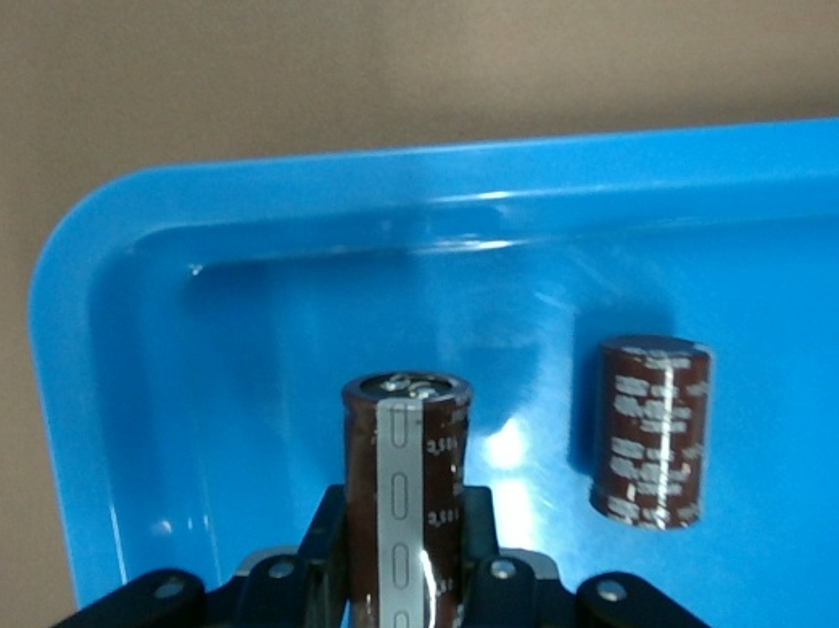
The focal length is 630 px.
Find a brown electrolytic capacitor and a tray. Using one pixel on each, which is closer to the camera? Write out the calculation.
Brown electrolytic capacitor: pixel (406, 424), depth ≈ 13.1 cm
Tray: pixel (210, 303), depth ≈ 17.0 cm
Comparison: 13.1 < 17.0
Closer: brown electrolytic capacitor
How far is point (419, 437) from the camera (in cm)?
13.1
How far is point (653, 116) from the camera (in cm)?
17.4
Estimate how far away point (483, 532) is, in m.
0.137
